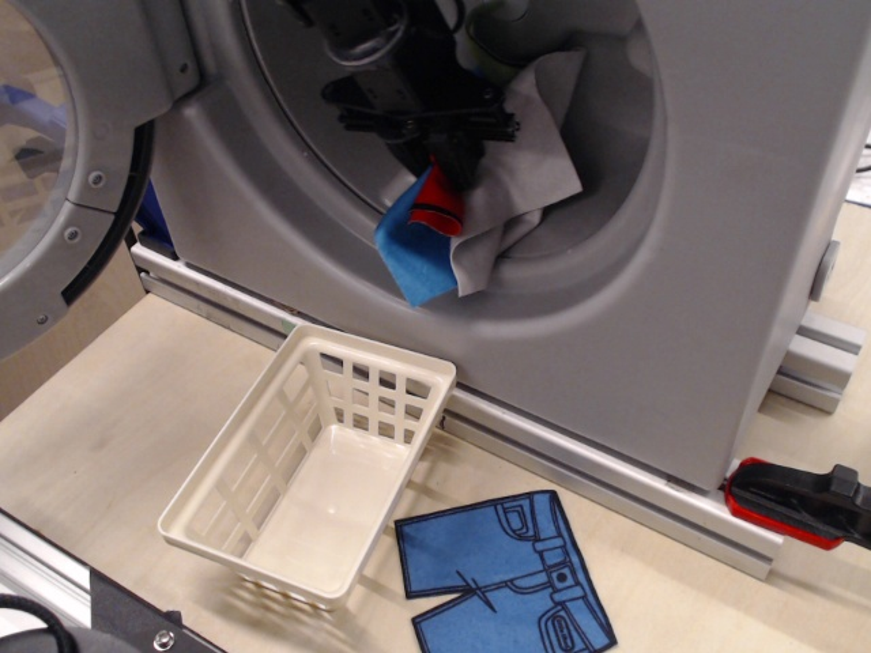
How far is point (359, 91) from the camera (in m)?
0.42
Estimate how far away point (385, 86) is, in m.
0.38
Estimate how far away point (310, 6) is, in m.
0.34
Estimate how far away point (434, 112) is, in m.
0.39
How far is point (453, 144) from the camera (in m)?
0.41
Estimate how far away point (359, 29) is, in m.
0.35
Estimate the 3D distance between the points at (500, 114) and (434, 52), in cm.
4.3
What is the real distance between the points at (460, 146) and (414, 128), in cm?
2.9
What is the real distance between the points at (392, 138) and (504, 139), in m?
0.06
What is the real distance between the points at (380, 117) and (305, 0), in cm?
9.4
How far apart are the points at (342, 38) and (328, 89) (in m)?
0.07
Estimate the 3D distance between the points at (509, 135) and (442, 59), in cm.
4.9
